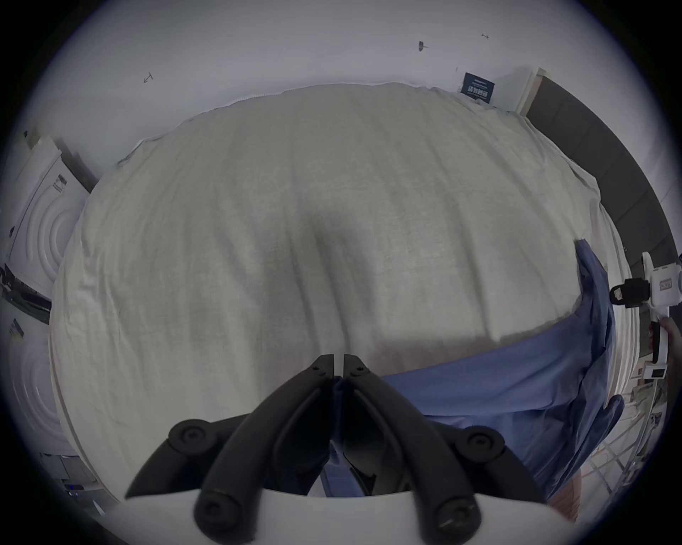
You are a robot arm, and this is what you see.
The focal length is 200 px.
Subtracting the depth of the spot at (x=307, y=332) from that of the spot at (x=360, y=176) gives 7.3 centimeters.
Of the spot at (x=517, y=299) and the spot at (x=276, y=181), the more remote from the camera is the spot at (x=276, y=181).
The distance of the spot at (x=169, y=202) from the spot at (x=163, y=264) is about 12.6 centimeters.
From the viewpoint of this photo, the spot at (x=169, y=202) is 23.9 centimeters away.
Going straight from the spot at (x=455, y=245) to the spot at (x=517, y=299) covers 10.5 centimeters.
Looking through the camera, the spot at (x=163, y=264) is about 19.4 centimeters away.
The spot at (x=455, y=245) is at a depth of 20.1 centimeters.
